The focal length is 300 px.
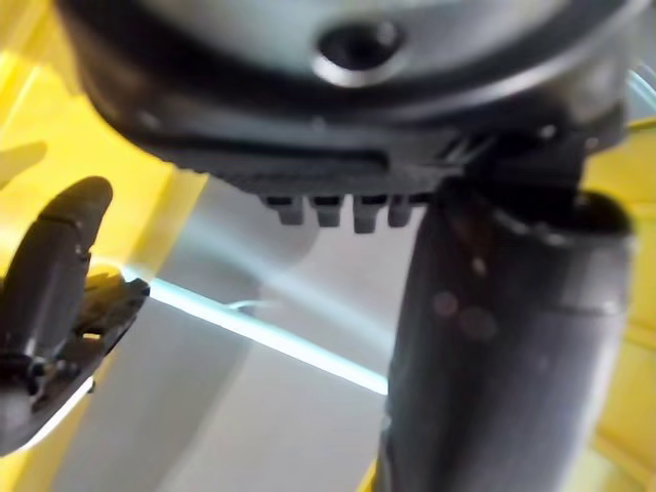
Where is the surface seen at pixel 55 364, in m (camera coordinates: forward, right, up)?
(0.164, -0.155, -0.056)

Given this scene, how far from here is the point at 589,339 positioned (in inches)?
1.74

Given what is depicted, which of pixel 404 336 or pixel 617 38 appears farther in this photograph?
pixel 404 336

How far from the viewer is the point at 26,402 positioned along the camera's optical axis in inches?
5.79

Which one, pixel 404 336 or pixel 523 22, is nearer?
pixel 523 22

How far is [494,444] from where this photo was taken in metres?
0.052

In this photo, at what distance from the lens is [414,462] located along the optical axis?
62 mm

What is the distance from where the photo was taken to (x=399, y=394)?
0.068m

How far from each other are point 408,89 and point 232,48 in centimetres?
2.6

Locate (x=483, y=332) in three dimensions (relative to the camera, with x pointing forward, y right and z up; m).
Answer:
(0.050, 0.023, -0.012)

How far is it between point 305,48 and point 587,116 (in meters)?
0.045

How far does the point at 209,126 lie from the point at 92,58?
18 millimetres

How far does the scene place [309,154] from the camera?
54 mm

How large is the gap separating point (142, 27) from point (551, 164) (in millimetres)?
65

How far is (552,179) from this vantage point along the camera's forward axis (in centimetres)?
5.3

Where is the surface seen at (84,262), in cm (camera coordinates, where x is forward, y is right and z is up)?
(16.1, -13.5, -0.1)

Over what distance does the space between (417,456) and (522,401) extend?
0.081ft

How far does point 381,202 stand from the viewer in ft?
0.293

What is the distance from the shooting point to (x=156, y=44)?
4.3cm

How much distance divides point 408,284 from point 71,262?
0.174m
